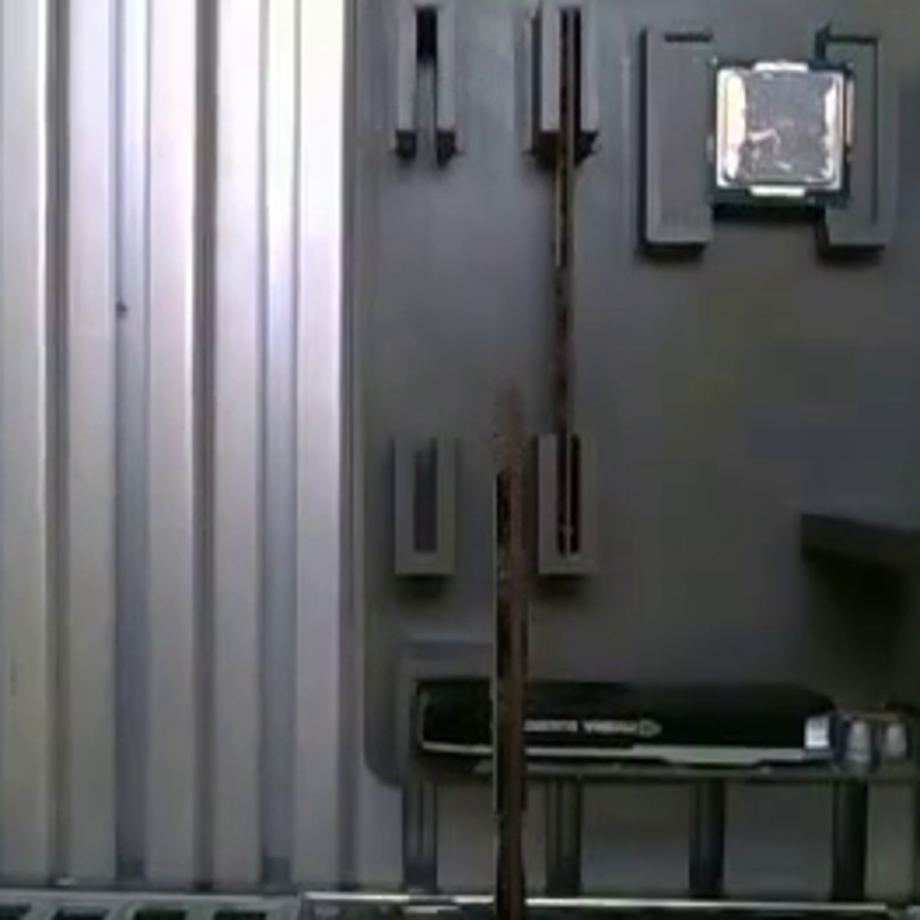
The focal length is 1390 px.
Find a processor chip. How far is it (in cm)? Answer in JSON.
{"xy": [778, 110], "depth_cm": 35.0}
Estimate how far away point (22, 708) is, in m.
0.370
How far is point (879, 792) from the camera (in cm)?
37.6
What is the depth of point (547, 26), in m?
0.351
